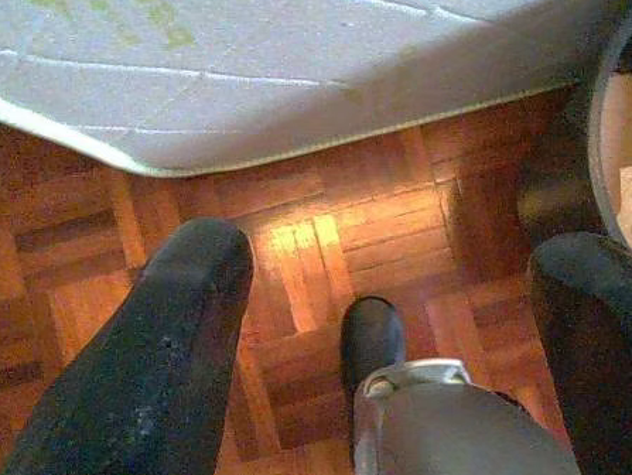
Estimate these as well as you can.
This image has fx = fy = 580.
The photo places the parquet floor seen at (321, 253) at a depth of 0.653 m.
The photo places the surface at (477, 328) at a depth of 0.638 m.
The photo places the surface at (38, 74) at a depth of 0.305 m.
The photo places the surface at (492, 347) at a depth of 0.638 m.
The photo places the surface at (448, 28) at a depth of 0.385 m.
